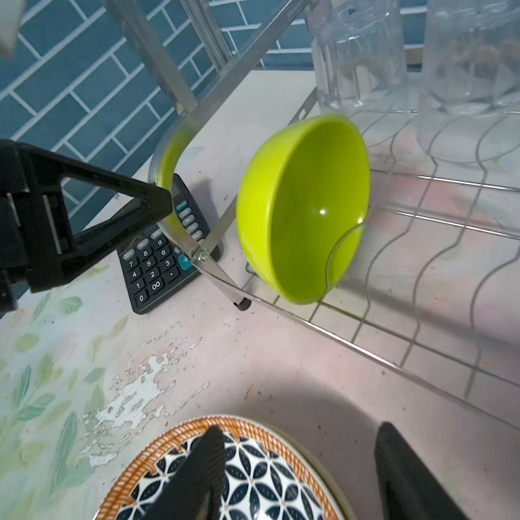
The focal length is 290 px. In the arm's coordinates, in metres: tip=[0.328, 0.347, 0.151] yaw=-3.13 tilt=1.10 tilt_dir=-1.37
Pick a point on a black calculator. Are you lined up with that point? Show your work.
Black calculator: pixel (160, 251)
Where the gripper would land if it went straight down: (362, 465)
Gap right in the image ≈ -0.210 m
Gap up in the image ≈ 0.207 m
Image right, in the arm's axes = (cos(yaw), sin(yaw)) = (cos(-3.13), sin(-3.13)) = (-1.000, -0.012)
Image up, in the arm's axes = (-sin(yaw), cos(yaw)) = (0.012, -1.000)
Move = gap right × image right + gap up × image up = -0.210 × (-1.000, -0.012) + 0.207 × (0.012, -1.000) = (0.212, -0.204) m
Goal = tip + move = (0.328, 0.347) + (0.212, -0.204) = (0.540, 0.143) m
Distance to move = √(0.212² + (-0.204)²) = 0.294 m
Lined up (within 0.02 m)? 0.294 ≥ 0.02, so no
